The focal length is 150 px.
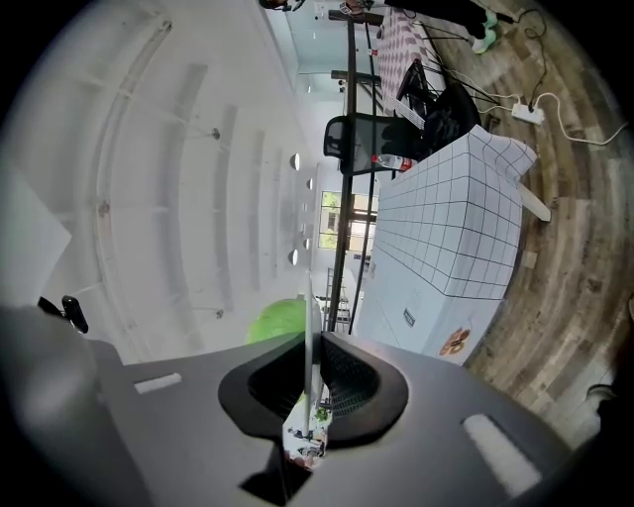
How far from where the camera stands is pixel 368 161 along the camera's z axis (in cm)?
88.2

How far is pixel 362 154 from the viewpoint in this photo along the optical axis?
88.3cm

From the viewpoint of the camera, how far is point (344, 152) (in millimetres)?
906

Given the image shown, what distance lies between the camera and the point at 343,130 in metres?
0.87
